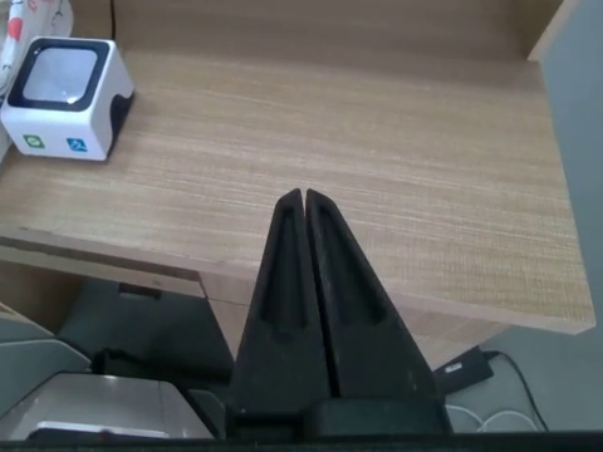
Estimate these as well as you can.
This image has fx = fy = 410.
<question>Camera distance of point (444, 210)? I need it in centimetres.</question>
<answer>42.2 centimetres</answer>
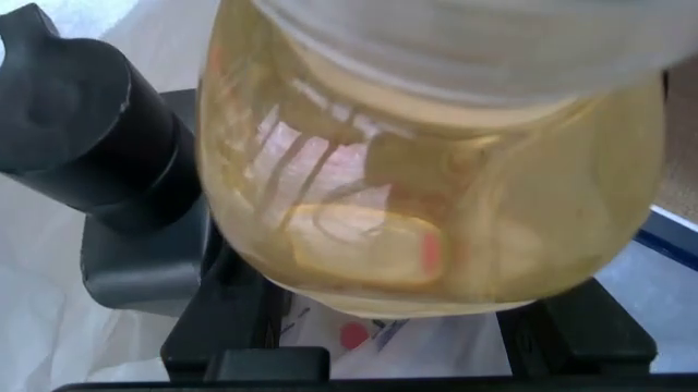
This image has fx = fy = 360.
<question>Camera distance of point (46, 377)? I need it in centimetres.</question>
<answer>16.0 centimetres</answer>
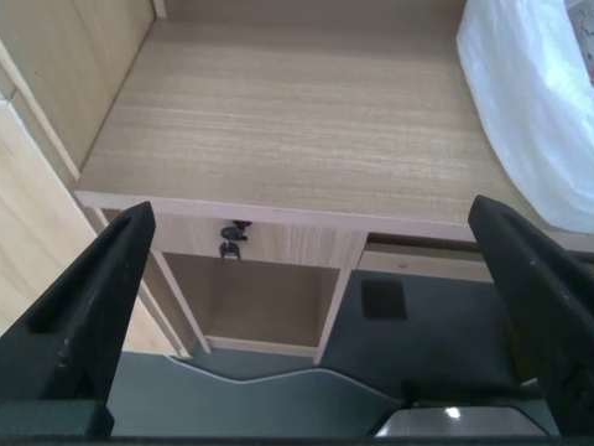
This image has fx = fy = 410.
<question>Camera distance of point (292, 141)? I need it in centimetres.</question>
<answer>45.5 centimetres</answer>
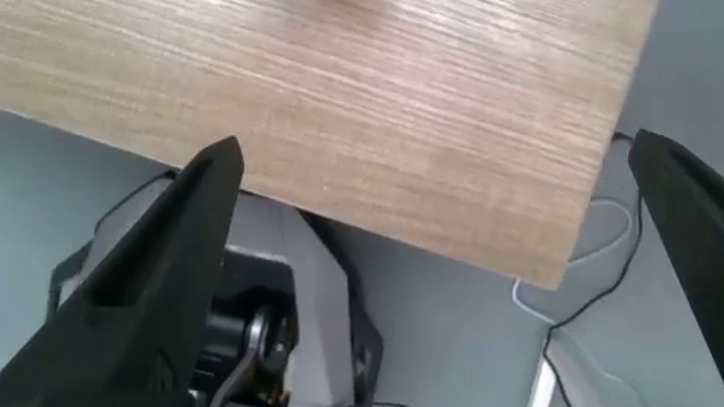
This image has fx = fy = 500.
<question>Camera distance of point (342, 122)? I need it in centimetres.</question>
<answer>29.0 centimetres</answer>
